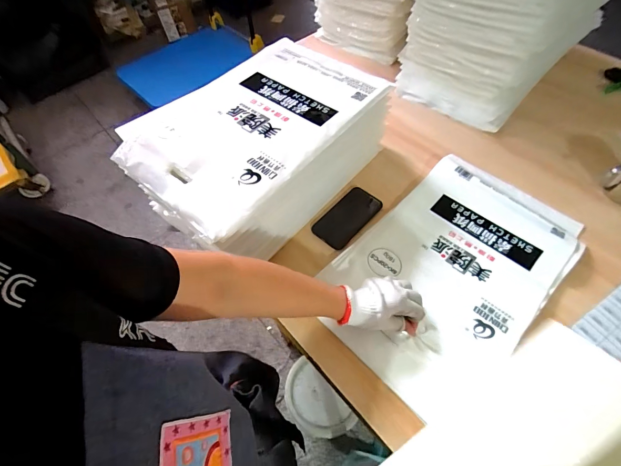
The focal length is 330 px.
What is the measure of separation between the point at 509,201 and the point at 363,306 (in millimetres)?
407

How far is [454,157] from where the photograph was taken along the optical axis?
2.422ft

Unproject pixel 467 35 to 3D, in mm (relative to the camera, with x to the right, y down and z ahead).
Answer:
(346, -435, 720)

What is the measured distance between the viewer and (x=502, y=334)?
0.523 m

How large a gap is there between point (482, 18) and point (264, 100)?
0.484 m

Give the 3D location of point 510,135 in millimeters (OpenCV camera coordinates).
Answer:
(483, -236, 790)

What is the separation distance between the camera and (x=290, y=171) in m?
0.507

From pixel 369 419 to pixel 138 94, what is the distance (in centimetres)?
227.8

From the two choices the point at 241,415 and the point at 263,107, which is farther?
the point at 263,107

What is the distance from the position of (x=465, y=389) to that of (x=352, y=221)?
0.344 m

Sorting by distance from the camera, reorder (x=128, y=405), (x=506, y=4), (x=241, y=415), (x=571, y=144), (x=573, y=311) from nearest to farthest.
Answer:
(x=128, y=405), (x=241, y=415), (x=573, y=311), (x=506, y=4), (x=571, y=144)

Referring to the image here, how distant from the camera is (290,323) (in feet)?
1.798

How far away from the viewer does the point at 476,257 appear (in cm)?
60.5

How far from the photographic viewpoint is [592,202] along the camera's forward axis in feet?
2.288

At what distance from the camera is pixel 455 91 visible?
0.816m

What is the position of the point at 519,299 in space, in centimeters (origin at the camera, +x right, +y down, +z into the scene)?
(35.8, 11.3, 55.9)

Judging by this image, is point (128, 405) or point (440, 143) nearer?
point (128, 405)

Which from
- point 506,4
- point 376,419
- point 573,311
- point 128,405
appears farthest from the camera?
point 506,4

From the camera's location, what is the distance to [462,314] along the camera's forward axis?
545 mm

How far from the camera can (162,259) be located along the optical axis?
313 millimetres

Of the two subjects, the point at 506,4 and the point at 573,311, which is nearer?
the point at 573,311

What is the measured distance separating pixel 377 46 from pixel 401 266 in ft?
2.367

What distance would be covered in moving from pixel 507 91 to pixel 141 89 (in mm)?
2097
